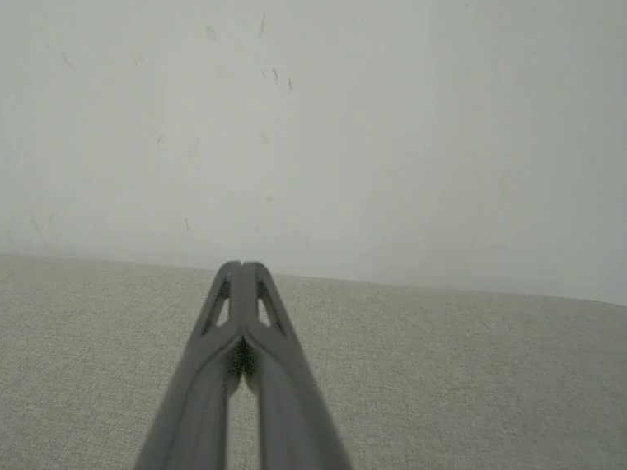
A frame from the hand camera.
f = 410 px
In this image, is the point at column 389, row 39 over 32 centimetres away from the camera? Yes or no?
Yes.
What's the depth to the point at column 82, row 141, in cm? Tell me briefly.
Somewhere near 55.0 centimetres.
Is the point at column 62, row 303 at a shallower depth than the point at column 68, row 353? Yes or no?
No.
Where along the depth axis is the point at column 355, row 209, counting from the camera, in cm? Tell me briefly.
Roughly 57.6 centimetres from the viewpoint.
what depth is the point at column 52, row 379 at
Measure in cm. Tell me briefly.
Somewhere near 27.7 centimetres.
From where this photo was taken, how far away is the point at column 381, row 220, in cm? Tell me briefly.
Close to 58.1 centimetres.
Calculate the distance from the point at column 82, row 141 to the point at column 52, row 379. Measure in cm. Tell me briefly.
Roughly 39.4 centimetres in a straight line.
